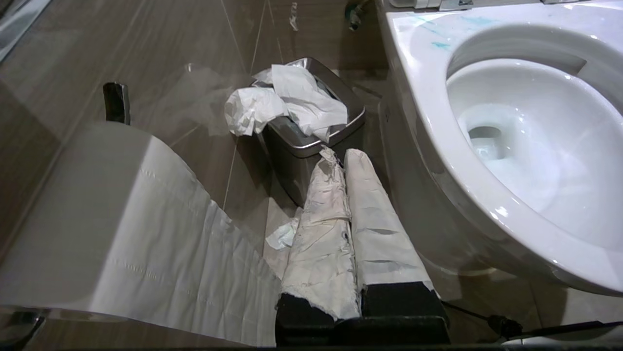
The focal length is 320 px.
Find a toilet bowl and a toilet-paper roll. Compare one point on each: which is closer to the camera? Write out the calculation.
Toilet bowl: pixel (503, 120), depth ≈ 61.1 cm
Toilet-paper roll: pixel (130, 250), depth ≈ 16.7 cm
Depths: 16.7 < 61.1
Closer: toilet-paper roll
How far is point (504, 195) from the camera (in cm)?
35.9
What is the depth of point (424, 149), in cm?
44.5
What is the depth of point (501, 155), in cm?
60.7
